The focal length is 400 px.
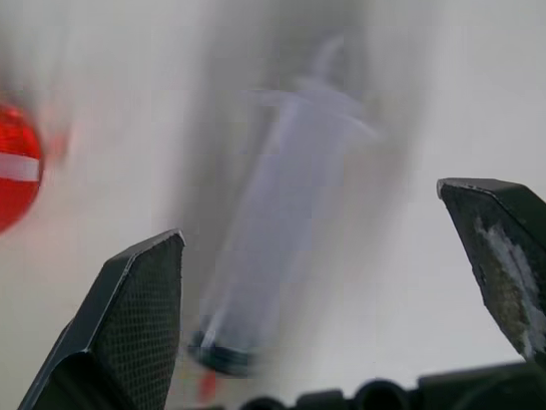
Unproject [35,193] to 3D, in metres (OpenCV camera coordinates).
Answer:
(-0.125, -0.006, 0.207)

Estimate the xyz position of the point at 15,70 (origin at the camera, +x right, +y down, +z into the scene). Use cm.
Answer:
(-14.1, -7.4, 21.5)

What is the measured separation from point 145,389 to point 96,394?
1.0cm

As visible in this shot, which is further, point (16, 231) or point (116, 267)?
point (16, 231)

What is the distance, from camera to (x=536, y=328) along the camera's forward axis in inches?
2.64

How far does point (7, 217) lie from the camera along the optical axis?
0.691ft

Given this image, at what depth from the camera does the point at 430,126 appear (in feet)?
0.549

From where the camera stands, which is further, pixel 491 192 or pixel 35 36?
pixel 35 36

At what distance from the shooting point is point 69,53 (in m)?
0.211

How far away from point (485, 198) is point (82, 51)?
0.694ft

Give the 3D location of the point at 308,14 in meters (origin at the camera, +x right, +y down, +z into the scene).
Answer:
(0.017, -0.090, 0.186)

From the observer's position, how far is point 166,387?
0.079m

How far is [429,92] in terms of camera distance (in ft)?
0.557

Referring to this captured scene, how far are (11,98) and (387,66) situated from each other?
7.77 inches

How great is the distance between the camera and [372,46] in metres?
0.177

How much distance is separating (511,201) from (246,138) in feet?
0.421

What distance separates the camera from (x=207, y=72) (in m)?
0.194

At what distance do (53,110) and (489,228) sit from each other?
214 millimetres

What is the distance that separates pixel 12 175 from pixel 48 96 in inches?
1.84

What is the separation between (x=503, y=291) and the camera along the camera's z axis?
0.076 m

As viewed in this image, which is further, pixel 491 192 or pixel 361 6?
pixel 361 6
